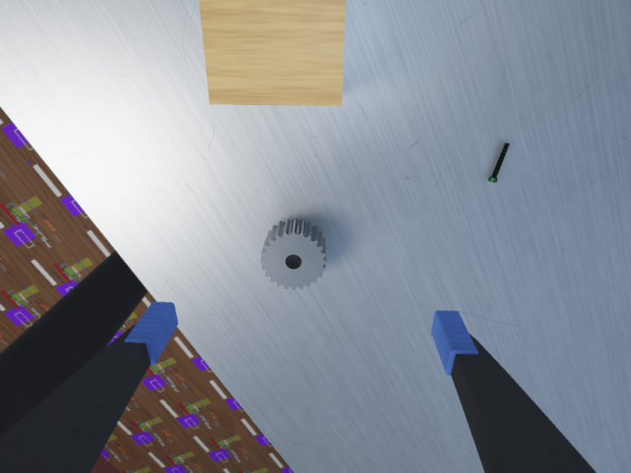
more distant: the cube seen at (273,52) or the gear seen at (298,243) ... the gear
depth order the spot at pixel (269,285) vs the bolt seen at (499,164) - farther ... the spot at pixel (269,285)
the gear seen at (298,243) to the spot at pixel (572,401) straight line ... 25 centimetres
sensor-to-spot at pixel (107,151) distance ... 20 centimetres
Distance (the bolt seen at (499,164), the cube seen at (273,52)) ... 14 centimetres
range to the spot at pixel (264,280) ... 24 centimetres
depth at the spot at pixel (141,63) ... 18 centimetres
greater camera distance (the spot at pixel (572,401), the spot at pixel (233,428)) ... the spot at pixel (233,428)
